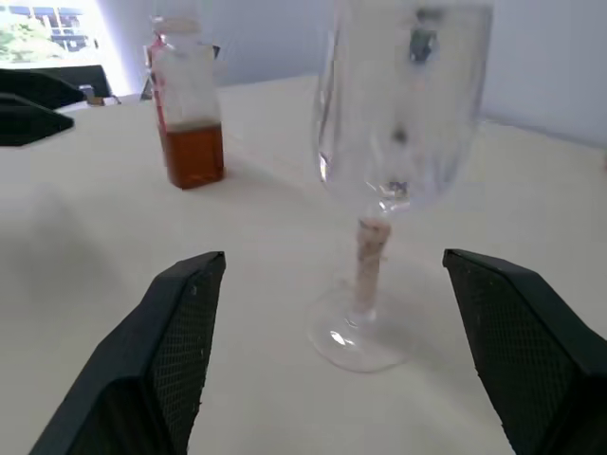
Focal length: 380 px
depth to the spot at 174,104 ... 35 cm.
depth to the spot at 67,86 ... 32 cm.
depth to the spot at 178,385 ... 7 cm.
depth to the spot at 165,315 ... 7 cm.
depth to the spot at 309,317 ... 24 cm.
